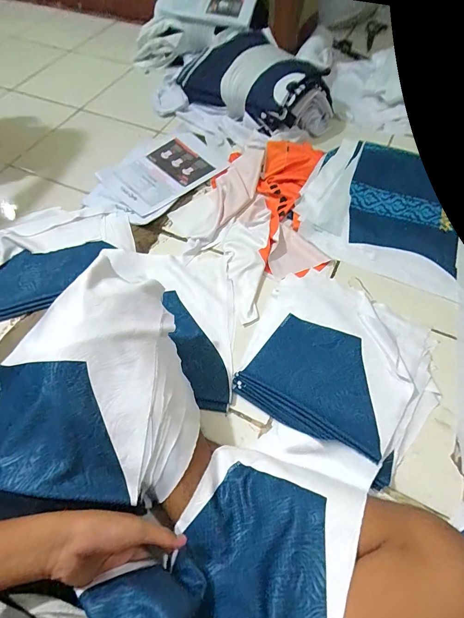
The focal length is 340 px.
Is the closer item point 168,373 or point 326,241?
point 168,373

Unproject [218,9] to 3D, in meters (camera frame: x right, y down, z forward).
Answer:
(-0.046, -1.018, 1.155)

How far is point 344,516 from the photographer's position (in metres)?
0.387

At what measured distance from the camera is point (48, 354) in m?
0.419

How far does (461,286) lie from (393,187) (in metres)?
0.289

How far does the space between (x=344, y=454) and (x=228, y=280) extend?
385 mm

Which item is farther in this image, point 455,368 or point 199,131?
point 199,131

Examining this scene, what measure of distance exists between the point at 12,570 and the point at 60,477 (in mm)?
94

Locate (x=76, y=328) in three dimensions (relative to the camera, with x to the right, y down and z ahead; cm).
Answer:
(-19.5, 2.4, 42.7)

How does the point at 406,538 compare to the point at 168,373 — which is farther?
the point at 168,373

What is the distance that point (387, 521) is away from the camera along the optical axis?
37.4 cm

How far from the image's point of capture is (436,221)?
2.497ft

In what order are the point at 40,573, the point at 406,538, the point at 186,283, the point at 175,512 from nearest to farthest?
the point at 40,573, the point at 406,538, the point at 175,512, the point at 186,283

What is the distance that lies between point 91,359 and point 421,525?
16.45 inches

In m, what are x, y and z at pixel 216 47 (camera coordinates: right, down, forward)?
(-0.051, -0.835, 1.085)

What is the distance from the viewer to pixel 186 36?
1159 millimetres

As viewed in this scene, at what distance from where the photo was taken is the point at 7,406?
1.343ft

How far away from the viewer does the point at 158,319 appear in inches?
19.10

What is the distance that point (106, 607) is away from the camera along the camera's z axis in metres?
0.321

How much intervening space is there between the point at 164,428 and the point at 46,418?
137 millimetres

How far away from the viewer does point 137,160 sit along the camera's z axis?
0.937 m

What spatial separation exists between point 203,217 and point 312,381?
453mm

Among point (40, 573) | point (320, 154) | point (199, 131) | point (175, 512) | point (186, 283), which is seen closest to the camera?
point (40, 573)
